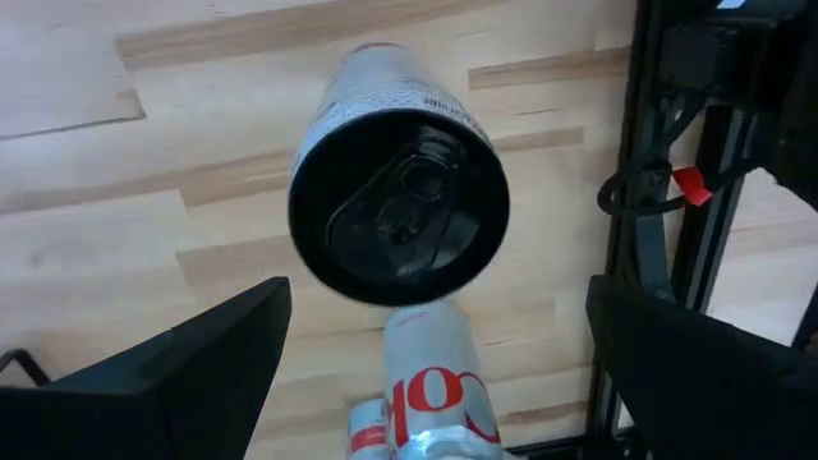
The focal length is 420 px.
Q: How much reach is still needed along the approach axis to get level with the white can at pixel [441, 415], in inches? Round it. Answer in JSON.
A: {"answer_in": 3}
